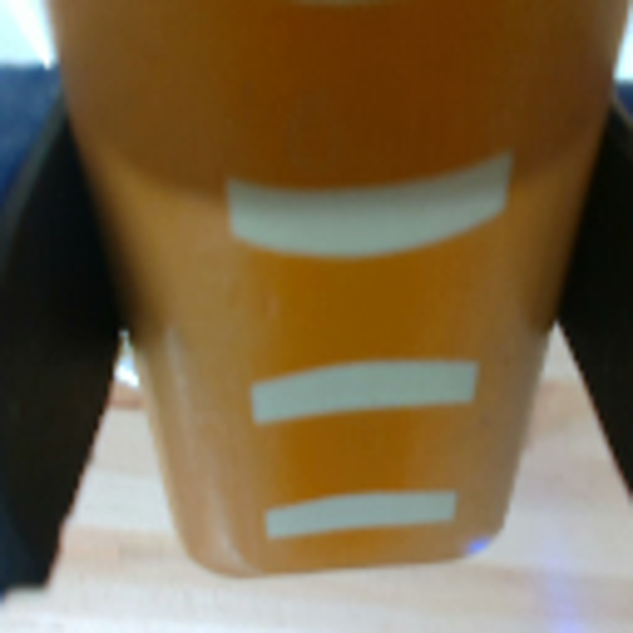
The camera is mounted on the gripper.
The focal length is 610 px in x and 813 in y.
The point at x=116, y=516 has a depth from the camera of 32 cm.
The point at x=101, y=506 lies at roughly 32 cm from the camera.
